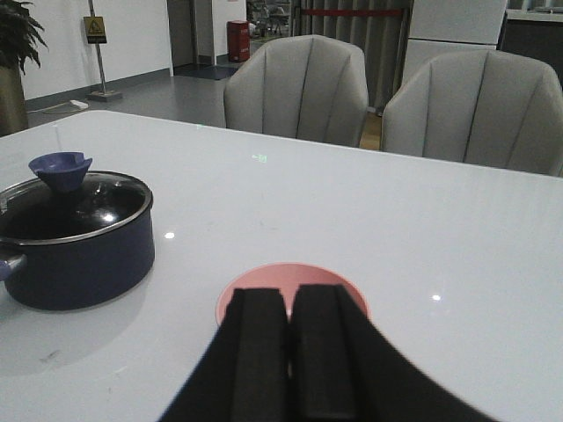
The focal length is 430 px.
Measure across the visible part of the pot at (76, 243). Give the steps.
Real size: about 16.6 cm
Edge pixels: (77, 153), (77, 308)
Apparent size = 308 - 153 = 155 px
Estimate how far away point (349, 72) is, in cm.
125.6
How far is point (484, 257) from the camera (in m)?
0.557
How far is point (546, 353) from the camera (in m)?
0.414
